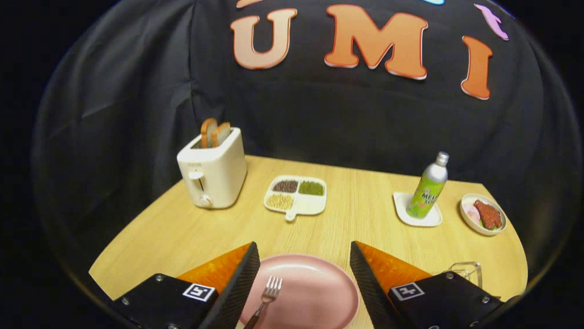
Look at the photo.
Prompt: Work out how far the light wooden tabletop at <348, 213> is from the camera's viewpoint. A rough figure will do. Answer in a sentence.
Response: Along the camera's viewing axis, the light wooden tabletop at <348, 213> is 444 millimeters out.

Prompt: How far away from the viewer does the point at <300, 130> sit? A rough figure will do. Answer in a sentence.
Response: Judging by eye, the point at <300, 130> is 741 millimeters from the camera.

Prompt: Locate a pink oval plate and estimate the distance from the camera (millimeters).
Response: <307, 297>, 237 millimeters

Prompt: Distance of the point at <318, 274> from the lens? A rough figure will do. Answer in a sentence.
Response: Seen from the camera, the point at <318, 274> lies at a depth of 278 millimeters.

